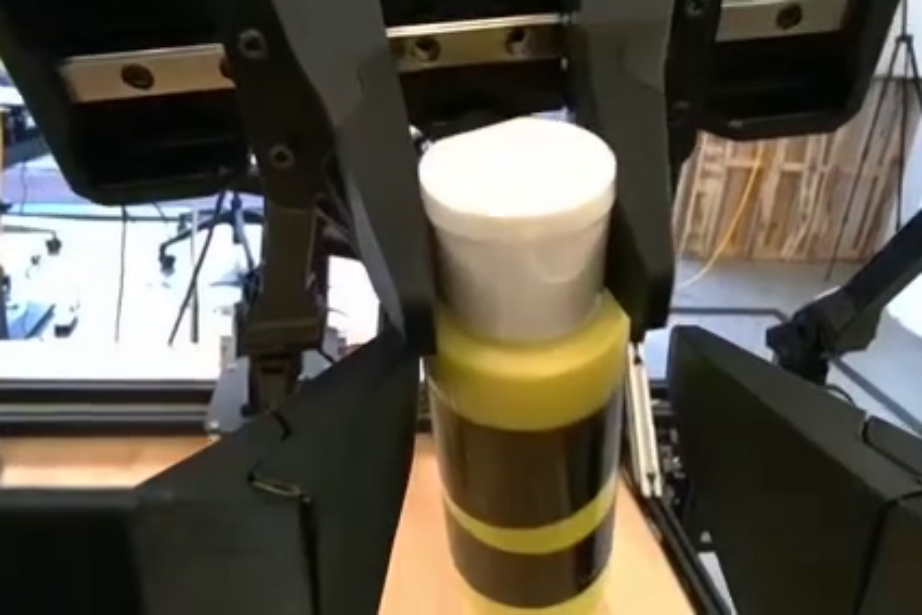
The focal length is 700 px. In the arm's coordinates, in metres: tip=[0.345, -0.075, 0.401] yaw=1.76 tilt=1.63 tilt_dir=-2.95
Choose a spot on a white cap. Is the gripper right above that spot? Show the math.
White cap: pixel (518, 178)
Spot straight below the gripper: (543, 354)
Error right in the image ≈ -0.009 m
Error up in the image ≈ -0.009 m (as if seen from straight overhead; perspective puts the point's pixel above the landing spot)
Image right, in the arm's axes = (cos(yaw), sin(yaw)) = (cos(1.76), sin(1.76)) = (-0.188, 0.982)
Image up, in the arm's axes = (-sin(yaw), cos(yaw)) = (-0.982, -0.188)
Move = error right × image right + error up × image up = -0.009 × (-0.188, 0.982) + (-0.009) × (-0.982, -0.188) = (0.011, -0.007) m
New position = tip + move = (0.345, -0.075) + (0.011, -0.007) = (0.356, -0.082) m
Distance to move = √(0.011² + (-0.007)²) = 0.013 m
Lined up (within 0.02 m)? 0.013 < 0.02, so yes
